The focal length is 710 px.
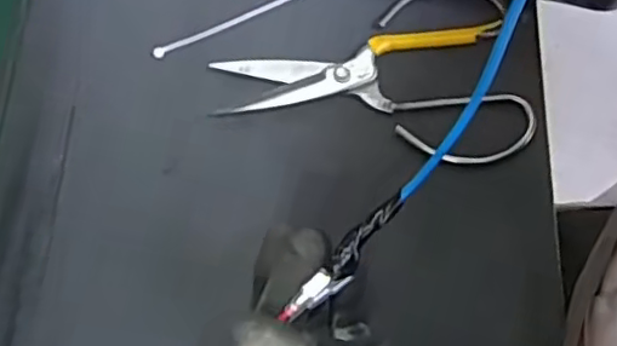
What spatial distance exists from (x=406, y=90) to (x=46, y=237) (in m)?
0.236

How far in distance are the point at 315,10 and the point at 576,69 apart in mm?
797

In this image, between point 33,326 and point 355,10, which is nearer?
point 33,326

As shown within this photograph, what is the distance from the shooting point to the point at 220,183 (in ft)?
1.450

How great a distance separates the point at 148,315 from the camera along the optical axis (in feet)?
1.358

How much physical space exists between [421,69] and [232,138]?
0.131 meters

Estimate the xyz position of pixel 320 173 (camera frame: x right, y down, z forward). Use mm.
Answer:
(8, 0, 439)

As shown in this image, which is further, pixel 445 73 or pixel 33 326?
pixel 445 73

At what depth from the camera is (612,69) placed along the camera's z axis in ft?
3.758

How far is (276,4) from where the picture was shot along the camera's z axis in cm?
49.8

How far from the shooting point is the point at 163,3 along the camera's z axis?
0.508 m

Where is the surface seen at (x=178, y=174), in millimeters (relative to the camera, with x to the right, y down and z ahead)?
(-77, 1, 448)

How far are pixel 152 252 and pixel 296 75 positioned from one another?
5.60 inches

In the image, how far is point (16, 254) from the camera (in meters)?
0.439

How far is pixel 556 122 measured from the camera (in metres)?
1.167

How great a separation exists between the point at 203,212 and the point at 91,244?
6.7 centimetres

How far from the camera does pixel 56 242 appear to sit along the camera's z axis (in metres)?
0.441

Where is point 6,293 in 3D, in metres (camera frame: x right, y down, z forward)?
(-0.169, 0.069, 0.430)

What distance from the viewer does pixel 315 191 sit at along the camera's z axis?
434 millimetres

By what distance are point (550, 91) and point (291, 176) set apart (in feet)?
2.800
